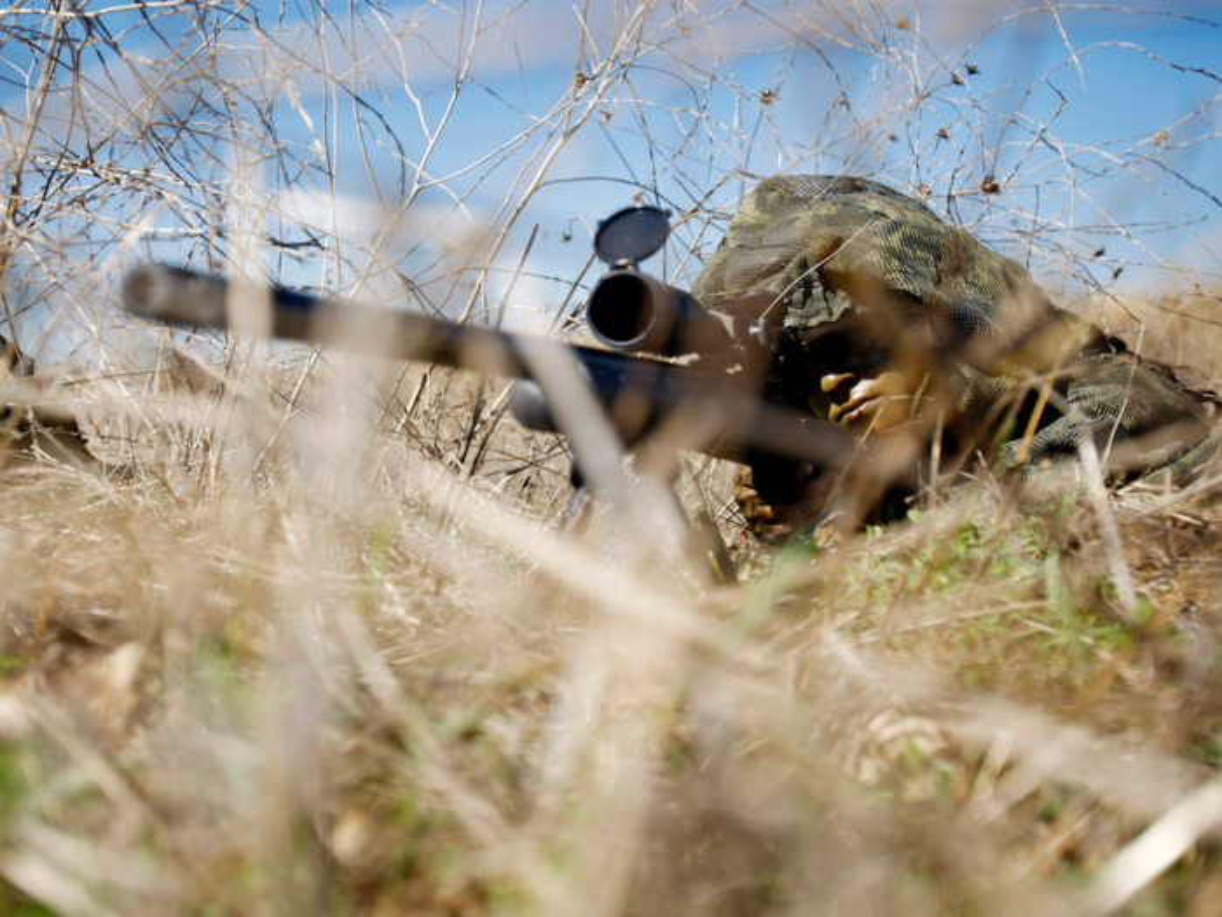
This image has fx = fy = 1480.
Q: Say how far the camouflage netting at (x=961, y=324) is from the rifle scope at (x=652, y=317). Tell me briefly.
A: Close to 46 centimetres.
Q: depth from camera for the black rifle at (x=620, y=381)
Tell me briefly.
A: Maybe 118 centimetres.
Q: From the scope lens at (x=622, y=310), how far is the spot at pixel (x=861, y=266)? Answer in a sentence.
A: That's roughly 37 centimetres.
Q: Is the scope lens at (x=622, y=310) farther from the camera than the camouflage netting at (x=961, y=324)?
A: No
Q: For this image, determine the depth of the spot at pixel (x=732, y=423). Answer in a sentence.
A: It's roughly 129 centimetres from the lens.
Q: Along the viewing direction, how far away is the spot at pixel (x=451, y=683)? Tell me briefly.
A: Maybe 93 centimetres.
Q: How much farther away does the rifle scope at (x=652, y=317) sit than the spot at pixel (x=892, y=701)? Tell me briefly.
A: Roughly 29 centimetres.
Q: Between the spot at pixel (x=892, y=701) and the black rifle at (x=620, y=381), what's the distance? Tell me briefly.
A: Straight line: 39 centimetres.
